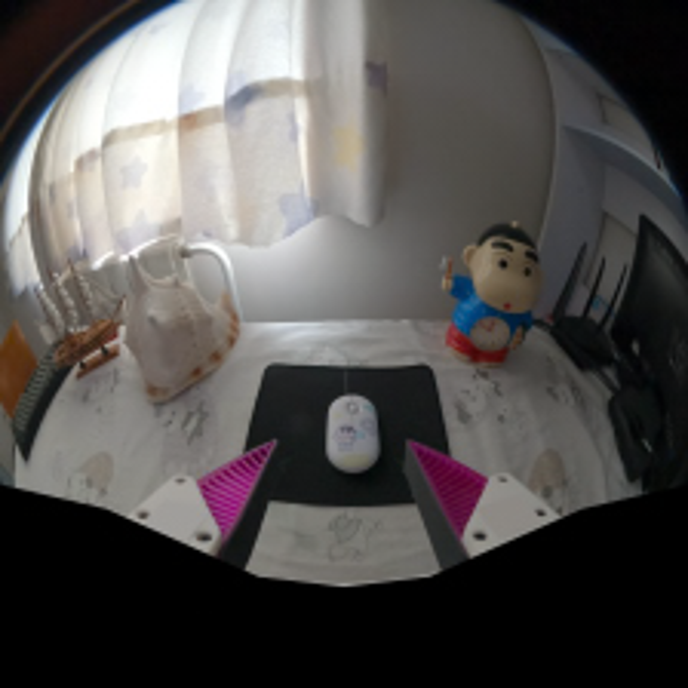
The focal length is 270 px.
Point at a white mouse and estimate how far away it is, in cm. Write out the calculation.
Pixel: (351, 422)
Endpoints: (327, 434), (376, 434)
Apparent span = 376 - 327 = 49 px
Actual span: about 5.5 cm
Distance = focal length * actual span / apparent span = 270 * 5.5 / 49 = 30.3 cm
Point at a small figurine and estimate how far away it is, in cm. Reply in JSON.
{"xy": [489, 317], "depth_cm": 35.1}
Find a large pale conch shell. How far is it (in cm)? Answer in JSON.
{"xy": [176, 339], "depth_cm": 30.9}
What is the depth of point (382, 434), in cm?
31.6
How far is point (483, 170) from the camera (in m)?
0.462
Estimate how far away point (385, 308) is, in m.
0.743
